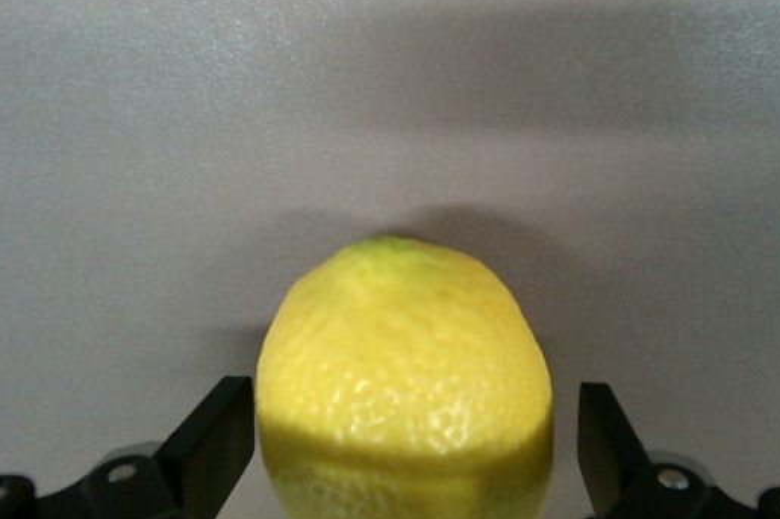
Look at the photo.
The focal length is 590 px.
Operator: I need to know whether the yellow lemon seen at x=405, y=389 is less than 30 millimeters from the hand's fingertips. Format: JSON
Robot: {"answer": false}
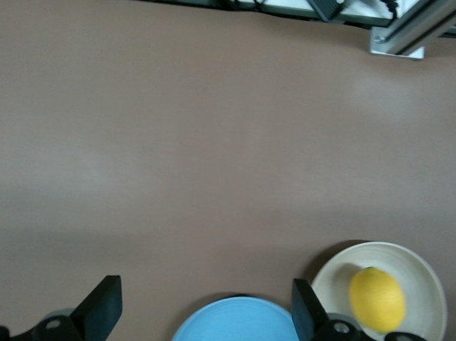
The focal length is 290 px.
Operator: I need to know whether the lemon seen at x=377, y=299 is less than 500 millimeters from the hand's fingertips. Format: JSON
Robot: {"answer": true}
